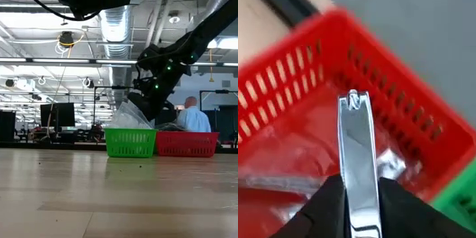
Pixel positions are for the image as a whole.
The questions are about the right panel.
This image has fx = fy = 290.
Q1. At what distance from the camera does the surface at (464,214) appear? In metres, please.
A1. 0.184 m

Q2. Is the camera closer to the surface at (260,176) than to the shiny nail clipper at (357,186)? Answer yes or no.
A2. no

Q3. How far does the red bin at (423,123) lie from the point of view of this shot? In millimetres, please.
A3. 171 mm

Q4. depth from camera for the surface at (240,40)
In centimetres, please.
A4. 22.5 cm

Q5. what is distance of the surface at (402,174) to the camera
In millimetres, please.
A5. 181 mm

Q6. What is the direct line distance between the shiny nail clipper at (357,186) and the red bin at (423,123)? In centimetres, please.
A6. 8.7 cm

